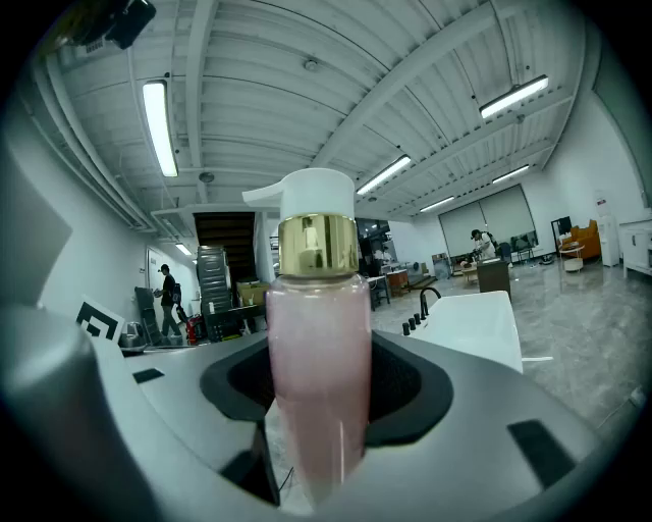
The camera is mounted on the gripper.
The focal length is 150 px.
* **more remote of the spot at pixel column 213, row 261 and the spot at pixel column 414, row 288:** The spot at pixel column 414, row 288.
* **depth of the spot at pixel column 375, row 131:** 1.76 metres.
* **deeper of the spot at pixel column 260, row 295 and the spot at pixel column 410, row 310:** The spot at pixel column 410, row 310.
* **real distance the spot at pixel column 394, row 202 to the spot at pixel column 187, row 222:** 5.55 metres.
